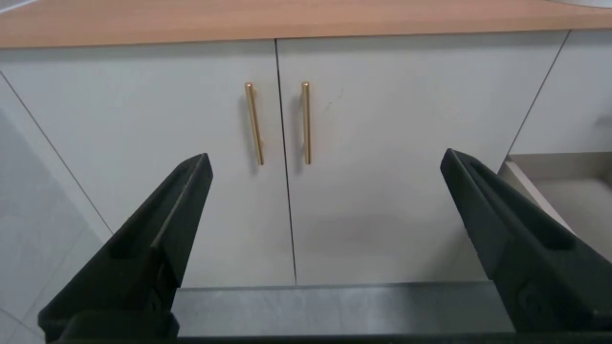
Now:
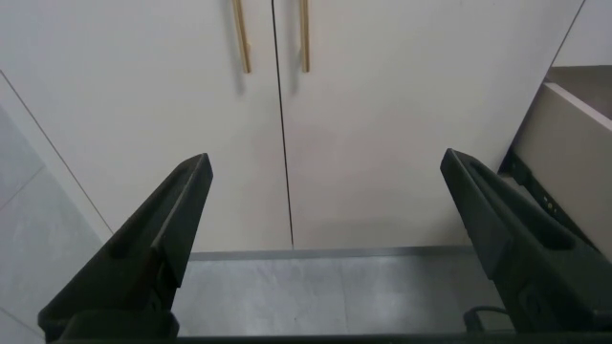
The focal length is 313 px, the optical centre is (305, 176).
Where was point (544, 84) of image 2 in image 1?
[505, 162]
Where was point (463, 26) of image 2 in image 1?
[436, 126]
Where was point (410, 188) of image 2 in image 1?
[397, 238]
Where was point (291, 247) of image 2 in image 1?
[293, 283]
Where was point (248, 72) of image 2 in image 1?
[261, 163]
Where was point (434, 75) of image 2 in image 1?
[414, 159]
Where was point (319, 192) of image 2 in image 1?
[319, 242]
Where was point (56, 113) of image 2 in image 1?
[100, 187]
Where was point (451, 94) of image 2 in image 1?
[429, 171]
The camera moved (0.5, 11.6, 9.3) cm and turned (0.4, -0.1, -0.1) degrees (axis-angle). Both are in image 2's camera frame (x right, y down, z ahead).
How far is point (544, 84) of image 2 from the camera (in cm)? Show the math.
In image 1: (505, 162)
Lens distortion: small
Corrected for the turn = (505, 162) rotated by (-0.4, 0.1, 0.1) degrees = (506, 165)
Parallax in y = 165 - 84 = 81 px
Pixels from centre = 165 - 176 = -11 px
Depth = (focal length · move down - pixels from centre · move ahead) / parallax = (313 · 11.6 - (-11) · 9.3) / 81 = (3630.8 - (-102.3)) / 81 = 3733.1 / 81 = 46.1 cm
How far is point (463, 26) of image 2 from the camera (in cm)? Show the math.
In image 1: (436, 126)
Lens distortion: small
Corrected for the turn = (436, 126) rotated by (-0.4, 0.1, 0.1) degrees = (437, 128)
Parallax in y = 128 - 26 = 102 px
Pixels from centre = 128 - 176 = -48 px
Depth = (focal length · move down - pixels from centre · move ahead) / parallax = (313 · 11.6 - (-48) · 9.3) / 102 = (3630.8 - (-446.4)) / 102 = 4077.2 / 102 = 40.0 cm
